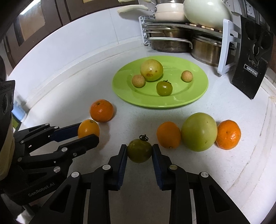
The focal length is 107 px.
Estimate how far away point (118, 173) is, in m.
0.075
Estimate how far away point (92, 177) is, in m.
0.062
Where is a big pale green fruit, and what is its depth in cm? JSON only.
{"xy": [199, 132], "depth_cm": 10.4}
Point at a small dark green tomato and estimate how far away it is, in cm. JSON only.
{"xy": [139, 151], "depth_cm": 10.8}
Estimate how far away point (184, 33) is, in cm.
27.1
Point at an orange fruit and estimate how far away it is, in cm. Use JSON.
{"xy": [168, 135], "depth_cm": 12.3}
